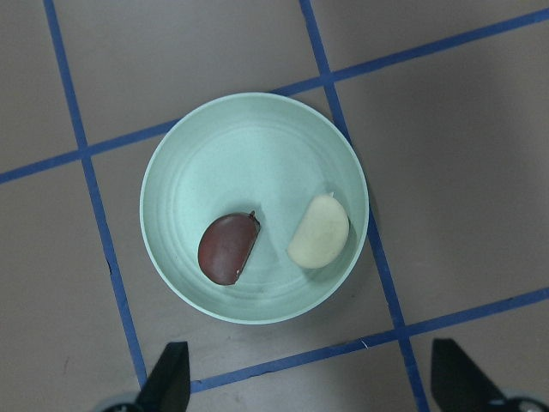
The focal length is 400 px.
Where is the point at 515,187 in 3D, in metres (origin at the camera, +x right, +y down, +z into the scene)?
(0.215, -0.018, 0.358)

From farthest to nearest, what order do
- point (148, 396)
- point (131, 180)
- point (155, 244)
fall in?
point (131, 180) > point (155, 244) > point (148, 396)

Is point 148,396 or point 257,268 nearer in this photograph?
point 148,396

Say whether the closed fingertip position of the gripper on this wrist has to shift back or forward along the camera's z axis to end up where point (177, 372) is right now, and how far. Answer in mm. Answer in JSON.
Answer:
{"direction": "back", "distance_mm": 31}

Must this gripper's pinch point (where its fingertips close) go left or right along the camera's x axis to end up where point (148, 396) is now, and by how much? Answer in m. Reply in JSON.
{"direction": "left", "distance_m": 0.048}

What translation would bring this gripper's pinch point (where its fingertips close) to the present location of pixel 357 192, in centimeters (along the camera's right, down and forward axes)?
(5.8, -7.0, 18.7)

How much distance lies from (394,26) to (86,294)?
1.261 feet

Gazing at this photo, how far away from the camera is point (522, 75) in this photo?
0.361 m

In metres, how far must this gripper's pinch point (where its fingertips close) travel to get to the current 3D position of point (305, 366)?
0.222

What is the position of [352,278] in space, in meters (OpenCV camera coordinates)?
(0.069, 0.065, 0.365)

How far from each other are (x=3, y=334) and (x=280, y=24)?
0.399 m

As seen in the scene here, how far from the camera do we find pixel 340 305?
0.364 meters

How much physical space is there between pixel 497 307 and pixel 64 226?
1.343ft

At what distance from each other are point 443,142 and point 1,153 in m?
0.424

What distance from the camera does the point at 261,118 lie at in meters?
0.365

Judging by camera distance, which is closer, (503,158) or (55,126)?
(503,158)

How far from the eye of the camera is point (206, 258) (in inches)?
12.97

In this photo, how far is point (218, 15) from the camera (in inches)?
14.94

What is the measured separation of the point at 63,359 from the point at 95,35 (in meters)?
0.314

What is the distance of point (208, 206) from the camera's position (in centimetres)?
36.9

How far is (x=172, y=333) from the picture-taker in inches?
14.69

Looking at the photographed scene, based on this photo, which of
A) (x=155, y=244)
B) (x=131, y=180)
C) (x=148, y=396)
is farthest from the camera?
(x=131, y=180)

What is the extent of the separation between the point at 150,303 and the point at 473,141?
1.097ft

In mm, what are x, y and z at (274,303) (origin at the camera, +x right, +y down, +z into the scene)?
(-2, 86, 357)

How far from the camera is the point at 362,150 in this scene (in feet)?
1.205

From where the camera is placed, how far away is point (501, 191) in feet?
1.176

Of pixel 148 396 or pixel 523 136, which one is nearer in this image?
pixel 148 396
